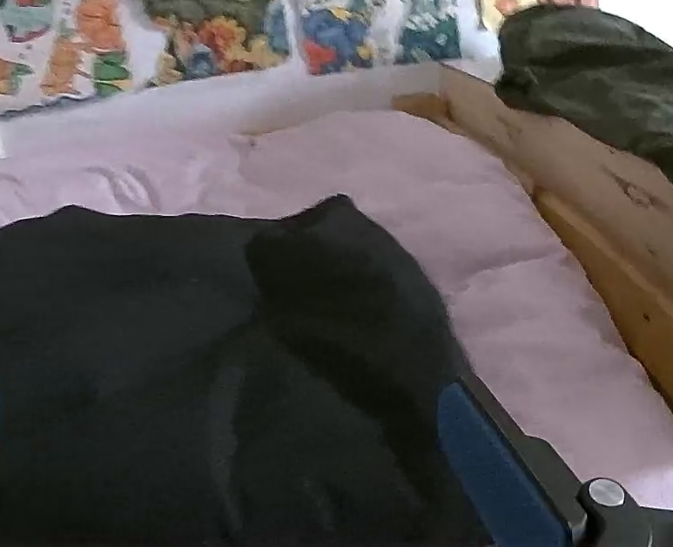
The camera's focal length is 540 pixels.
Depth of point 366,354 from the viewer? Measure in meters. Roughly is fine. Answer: 0.23m
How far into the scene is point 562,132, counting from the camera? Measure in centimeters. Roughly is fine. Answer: 48cm
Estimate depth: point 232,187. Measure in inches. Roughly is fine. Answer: 26in
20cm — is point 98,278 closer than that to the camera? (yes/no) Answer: no
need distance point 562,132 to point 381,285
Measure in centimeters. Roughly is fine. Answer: 33cm
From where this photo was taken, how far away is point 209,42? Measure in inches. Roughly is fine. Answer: 30in
